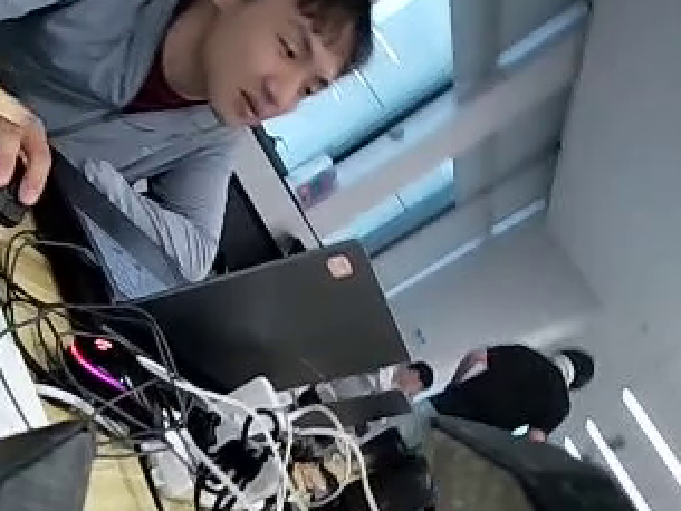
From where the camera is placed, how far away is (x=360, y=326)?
0.744 m

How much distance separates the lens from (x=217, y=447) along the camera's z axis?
0.606 metres

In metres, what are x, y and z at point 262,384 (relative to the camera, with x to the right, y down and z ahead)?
(-0.085, 0.142, 0.734)

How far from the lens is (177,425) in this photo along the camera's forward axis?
551 millimetres

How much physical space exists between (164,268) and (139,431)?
0.324 meters

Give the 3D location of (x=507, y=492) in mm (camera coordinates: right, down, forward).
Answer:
(19, 26, 74)

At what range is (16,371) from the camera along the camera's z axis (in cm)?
43.5

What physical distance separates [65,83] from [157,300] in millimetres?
471

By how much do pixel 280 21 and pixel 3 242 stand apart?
476 mm

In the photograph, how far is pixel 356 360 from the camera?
0.831 m

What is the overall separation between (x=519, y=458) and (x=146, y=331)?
0.565 m

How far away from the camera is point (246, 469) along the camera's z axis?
61.8 cm

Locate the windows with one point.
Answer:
(405, 32)

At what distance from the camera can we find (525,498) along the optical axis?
0.070 meters

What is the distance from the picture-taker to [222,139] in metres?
1.043
